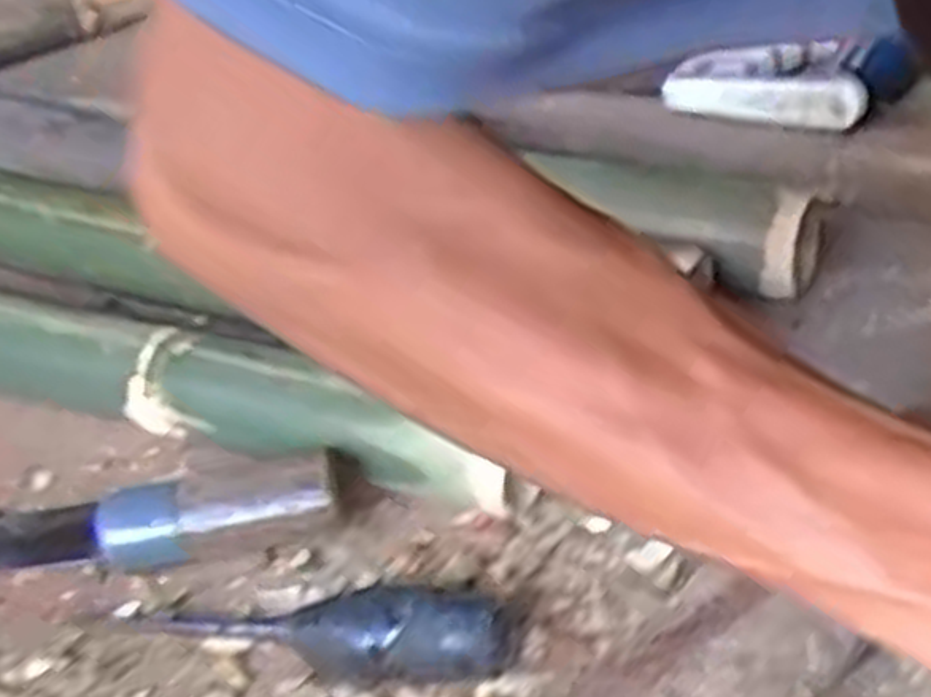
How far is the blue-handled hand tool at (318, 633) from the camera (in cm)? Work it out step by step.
Opposite edges: (107, 622), (518, 622)
Actual size across the line of sight ≈ 17.0 cm
Size in the image = 518 - 107 = 411 px
Focal length ≈ 1250 px
Distance = focal length · actual size / size in the image = 1250 · 17.0 / 411 = 51.7 cm
